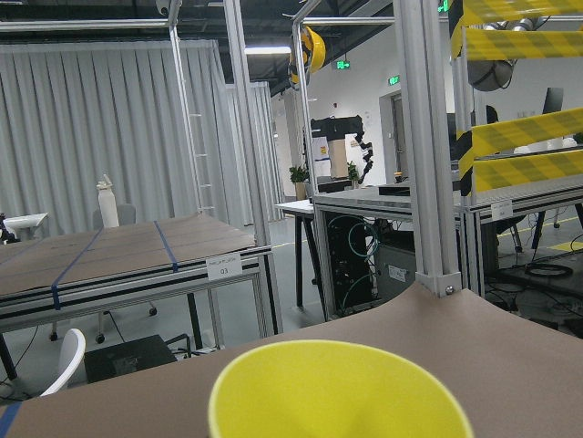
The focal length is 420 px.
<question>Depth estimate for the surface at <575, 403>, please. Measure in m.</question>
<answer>Depth: 0.247 m.</answer>
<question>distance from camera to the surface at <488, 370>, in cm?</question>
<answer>29.4 cm from the camera.</answer>
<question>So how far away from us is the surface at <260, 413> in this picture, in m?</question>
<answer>It's 0.217 m away.</answer>
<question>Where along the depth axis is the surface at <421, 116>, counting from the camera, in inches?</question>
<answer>That's 15.8 in.</answer>
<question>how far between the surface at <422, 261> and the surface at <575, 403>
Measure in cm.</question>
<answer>Straight line: 20.3 cm.</answer>
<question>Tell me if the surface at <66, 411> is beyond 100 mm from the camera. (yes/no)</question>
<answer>Yes</answer>
